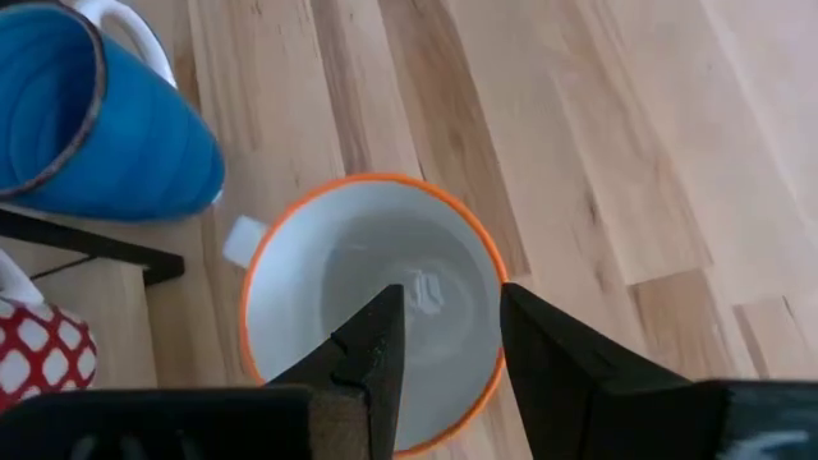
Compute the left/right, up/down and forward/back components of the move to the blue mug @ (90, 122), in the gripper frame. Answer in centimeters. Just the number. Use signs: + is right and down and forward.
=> [-13.8, -3.9, 6.9]
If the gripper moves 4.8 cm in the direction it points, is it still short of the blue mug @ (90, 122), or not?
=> yes
